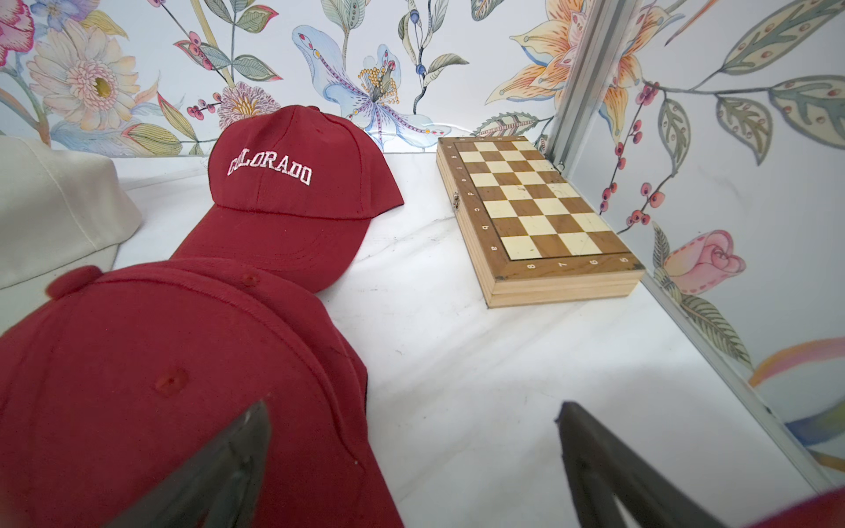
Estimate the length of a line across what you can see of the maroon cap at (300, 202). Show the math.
True size ≈ 15.7 cm
Opposite edges: (209, 169), (367, 227)
Apparent size = √((367 - 209)² + (227 - 169)²) = 168 px
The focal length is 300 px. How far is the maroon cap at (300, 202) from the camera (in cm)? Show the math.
Distance from the camera = focal length · true size / apparent size = 300 · 15.7 / 168 = 28.0 cm
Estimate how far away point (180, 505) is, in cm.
6.1
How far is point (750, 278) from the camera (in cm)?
24.7
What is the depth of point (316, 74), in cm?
40.7
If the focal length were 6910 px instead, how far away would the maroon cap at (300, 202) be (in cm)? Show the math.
Distance from the camera = focal length · true size / apparent size = 6910 · 15.7 / 168 = 645.8 cm
